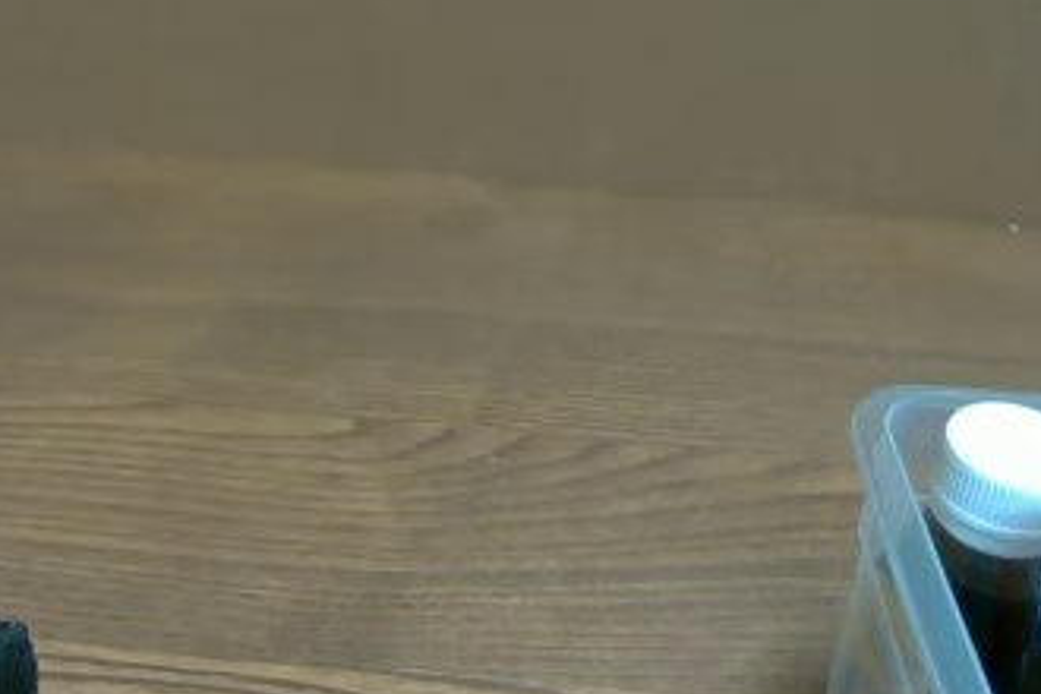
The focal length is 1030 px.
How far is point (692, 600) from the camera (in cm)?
32.7
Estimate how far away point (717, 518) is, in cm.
36.3
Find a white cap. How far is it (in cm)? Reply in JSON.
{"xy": [1017, 468], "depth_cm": 20.9}
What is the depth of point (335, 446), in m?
0.386
